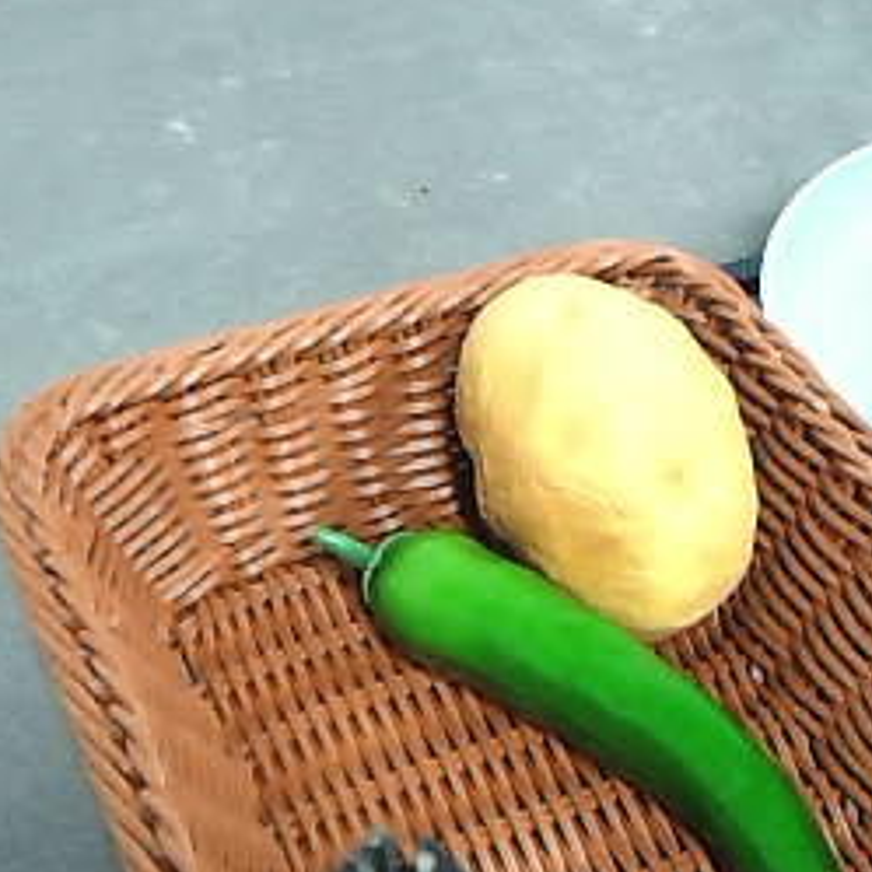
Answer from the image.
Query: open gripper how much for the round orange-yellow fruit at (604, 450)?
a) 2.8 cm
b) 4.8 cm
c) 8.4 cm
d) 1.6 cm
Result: c
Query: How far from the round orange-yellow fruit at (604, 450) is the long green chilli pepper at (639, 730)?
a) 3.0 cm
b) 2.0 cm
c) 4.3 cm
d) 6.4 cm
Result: d
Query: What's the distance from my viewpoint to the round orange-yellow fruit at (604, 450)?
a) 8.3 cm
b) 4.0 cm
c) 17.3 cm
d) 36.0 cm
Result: d
